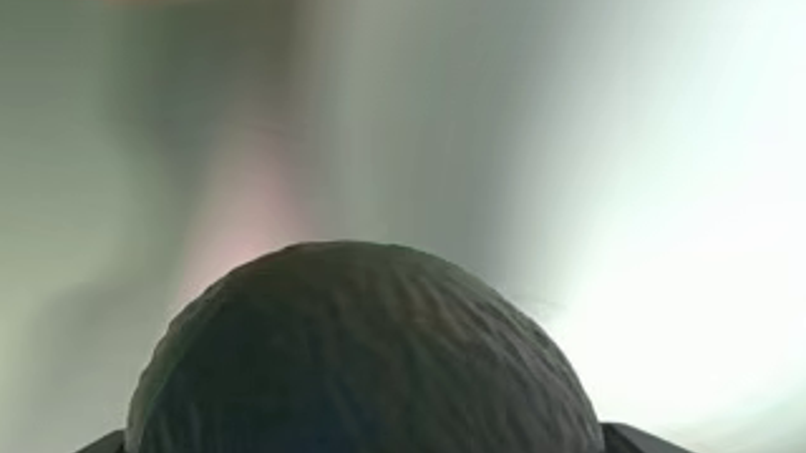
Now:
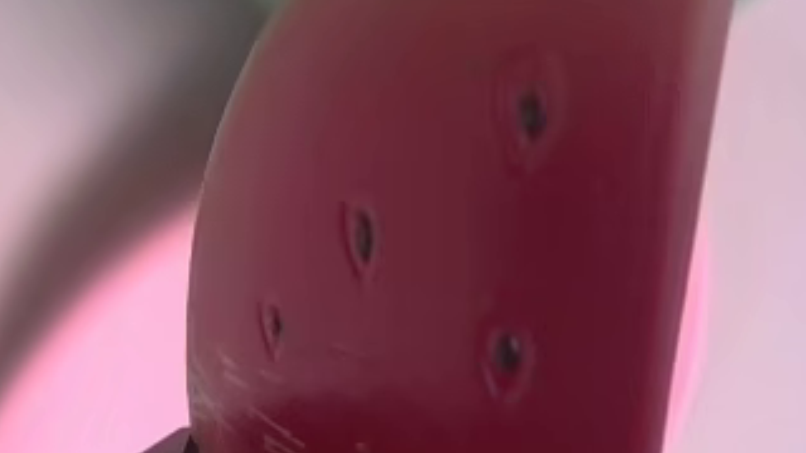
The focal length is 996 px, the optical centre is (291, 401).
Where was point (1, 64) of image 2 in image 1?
out of view
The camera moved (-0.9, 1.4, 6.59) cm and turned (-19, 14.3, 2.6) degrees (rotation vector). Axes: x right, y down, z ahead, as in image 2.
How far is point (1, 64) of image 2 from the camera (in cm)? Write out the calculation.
Same point in image 1: out of view, so can't triangulate
Depth ≈ 15.1 cm
